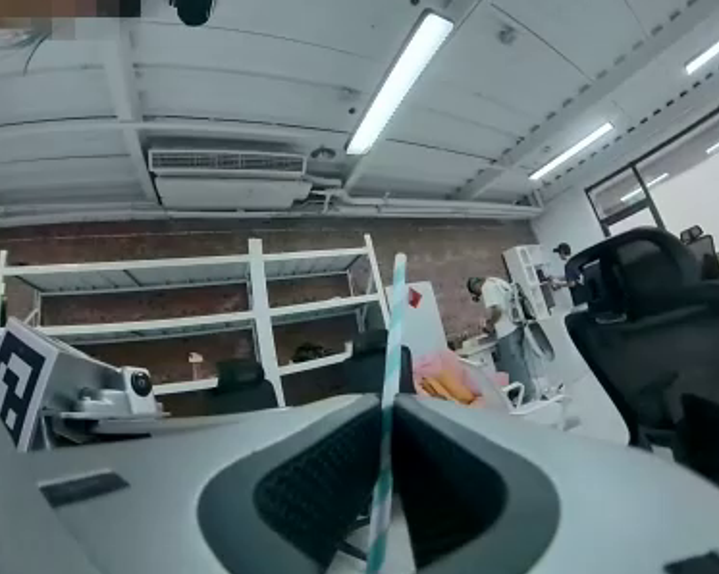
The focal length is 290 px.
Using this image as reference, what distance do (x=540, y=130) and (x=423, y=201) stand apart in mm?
1651

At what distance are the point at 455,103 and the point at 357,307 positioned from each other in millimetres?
2116

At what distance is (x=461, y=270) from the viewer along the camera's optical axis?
3.801 m

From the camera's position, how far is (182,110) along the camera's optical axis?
1.773m

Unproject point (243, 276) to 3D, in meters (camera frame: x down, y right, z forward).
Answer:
(-0.080, -1.029, 2.541)

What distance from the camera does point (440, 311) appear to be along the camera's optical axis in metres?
3.472

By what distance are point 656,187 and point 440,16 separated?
423.2 cm

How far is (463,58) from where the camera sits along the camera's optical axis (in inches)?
67.48

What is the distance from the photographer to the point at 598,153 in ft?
10.811

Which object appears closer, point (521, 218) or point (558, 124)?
point (558, 124)

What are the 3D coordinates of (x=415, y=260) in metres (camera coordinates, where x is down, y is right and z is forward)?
(-0.317, 0.692, 3.554)

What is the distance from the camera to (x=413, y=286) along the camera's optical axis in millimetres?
2661

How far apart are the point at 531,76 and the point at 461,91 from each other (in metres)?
0.682

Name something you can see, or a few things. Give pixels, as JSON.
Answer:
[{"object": "teal-and-white striped straw", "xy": [390, 332]}]

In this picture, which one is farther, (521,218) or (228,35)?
(521,218)

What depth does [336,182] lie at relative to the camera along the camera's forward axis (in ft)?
9.510

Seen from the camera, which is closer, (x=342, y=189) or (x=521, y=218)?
(x=342, y=189)

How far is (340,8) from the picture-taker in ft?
4.132
